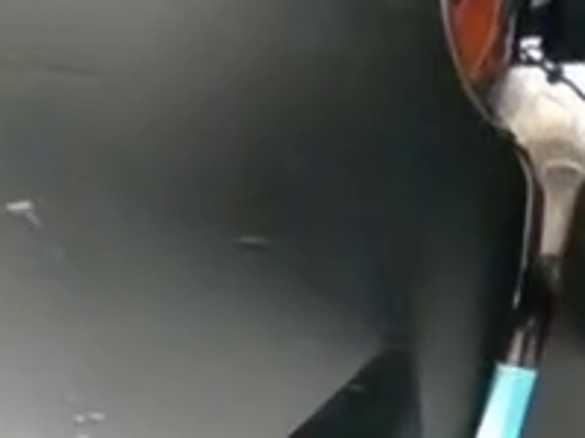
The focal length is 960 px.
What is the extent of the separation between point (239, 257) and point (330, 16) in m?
0.031

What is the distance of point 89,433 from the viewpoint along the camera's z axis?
12.6 centimetres

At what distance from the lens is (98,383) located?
0.123 metres

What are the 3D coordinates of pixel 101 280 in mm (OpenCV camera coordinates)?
(-22, 8, 119)

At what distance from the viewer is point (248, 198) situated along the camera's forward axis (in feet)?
0.375

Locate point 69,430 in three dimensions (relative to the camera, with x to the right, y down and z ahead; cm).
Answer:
(-2.8, 2.7, 12.6)

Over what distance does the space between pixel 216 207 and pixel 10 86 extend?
0.026 m

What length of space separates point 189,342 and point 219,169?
2.3 cm

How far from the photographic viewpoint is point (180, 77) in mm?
111

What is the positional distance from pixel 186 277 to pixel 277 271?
1.1 centimetres

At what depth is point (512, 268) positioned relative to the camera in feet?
0.372

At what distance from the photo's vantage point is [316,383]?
120mm

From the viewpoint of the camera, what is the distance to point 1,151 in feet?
0.378

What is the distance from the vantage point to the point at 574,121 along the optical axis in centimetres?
9.7

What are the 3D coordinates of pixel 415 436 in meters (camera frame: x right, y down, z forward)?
(0.013, 0.022, 0.094)

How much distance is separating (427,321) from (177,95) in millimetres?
40

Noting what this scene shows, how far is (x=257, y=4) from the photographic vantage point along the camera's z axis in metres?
0.107
